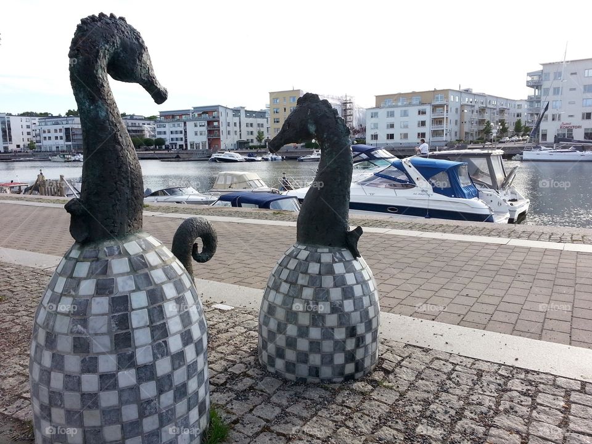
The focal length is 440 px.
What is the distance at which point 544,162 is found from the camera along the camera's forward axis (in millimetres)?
56125

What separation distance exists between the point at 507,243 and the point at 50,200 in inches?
685

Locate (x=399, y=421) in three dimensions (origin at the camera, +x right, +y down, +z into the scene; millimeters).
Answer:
(789, 1524, 3361)

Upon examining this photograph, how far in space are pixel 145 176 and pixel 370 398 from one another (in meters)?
48.9

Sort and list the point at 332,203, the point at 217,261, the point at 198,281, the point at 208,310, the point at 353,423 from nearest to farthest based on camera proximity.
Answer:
the point at 353,423 < the point at 332,203 < the point at 208,310 < the point at 198,281 < the point at 217,261

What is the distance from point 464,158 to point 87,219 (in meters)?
17.8

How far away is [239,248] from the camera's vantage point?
9391mm

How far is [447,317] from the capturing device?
5.50m

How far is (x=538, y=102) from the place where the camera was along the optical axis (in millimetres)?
78062

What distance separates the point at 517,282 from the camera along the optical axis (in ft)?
22.4

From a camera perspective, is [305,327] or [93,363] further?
[305,327]

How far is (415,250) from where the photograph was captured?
902 centimetres

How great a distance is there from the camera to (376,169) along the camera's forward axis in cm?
1850

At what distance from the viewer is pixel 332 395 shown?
3672 millimetres

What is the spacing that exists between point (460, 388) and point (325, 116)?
2.65 metres

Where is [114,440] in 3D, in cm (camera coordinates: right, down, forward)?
(-109, 131, 263)

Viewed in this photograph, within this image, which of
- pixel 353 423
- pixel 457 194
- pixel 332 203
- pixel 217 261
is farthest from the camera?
pixel 457 194

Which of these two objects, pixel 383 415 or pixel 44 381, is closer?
pixel 44 381

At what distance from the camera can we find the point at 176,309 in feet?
9.25

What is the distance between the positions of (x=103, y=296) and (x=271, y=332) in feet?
5.62

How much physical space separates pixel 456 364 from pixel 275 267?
1973 mm

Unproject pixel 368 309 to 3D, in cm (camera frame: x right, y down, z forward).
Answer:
(63, 76, 385)

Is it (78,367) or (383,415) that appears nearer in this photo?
(78,367)
